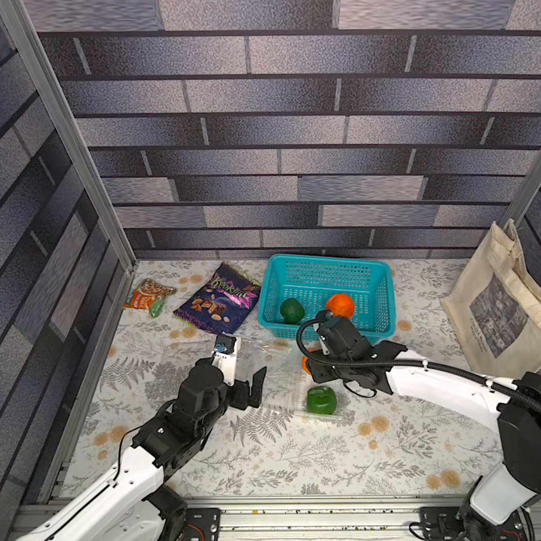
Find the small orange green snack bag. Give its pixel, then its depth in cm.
(150, 295), 109.1 cm
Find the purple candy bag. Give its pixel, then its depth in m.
(221, 304), 1.055 m
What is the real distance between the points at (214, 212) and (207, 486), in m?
0.738
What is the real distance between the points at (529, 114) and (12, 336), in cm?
125.8
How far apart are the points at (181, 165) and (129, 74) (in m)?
0.235
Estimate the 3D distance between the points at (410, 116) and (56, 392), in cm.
108.6
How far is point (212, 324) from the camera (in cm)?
102.6
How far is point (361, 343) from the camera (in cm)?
68.3
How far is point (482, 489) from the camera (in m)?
0.613
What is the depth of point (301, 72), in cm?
84.7
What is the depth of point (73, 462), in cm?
84.4
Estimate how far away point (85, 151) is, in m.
0.960
